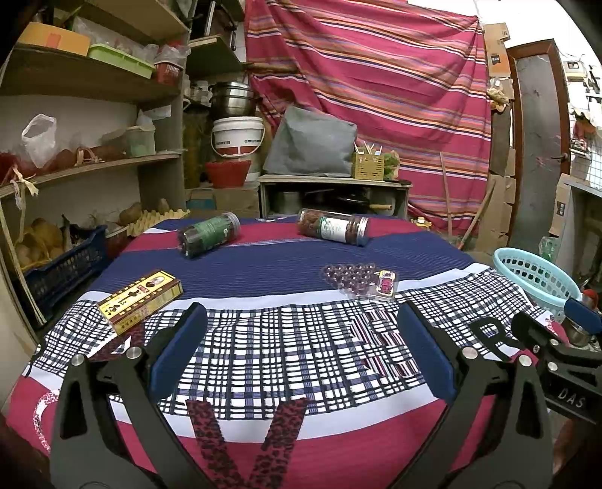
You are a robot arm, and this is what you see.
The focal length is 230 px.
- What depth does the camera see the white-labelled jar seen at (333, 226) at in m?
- 0.454 metres.
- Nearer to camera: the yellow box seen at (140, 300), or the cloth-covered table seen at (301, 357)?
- The cloth-covered table is nearer the lens.
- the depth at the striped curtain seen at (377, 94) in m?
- 1.240 metres.
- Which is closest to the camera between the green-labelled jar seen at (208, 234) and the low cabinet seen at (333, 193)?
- It's the green-labelled jar.
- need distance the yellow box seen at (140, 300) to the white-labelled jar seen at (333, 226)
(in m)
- Just about 0.358 metres.
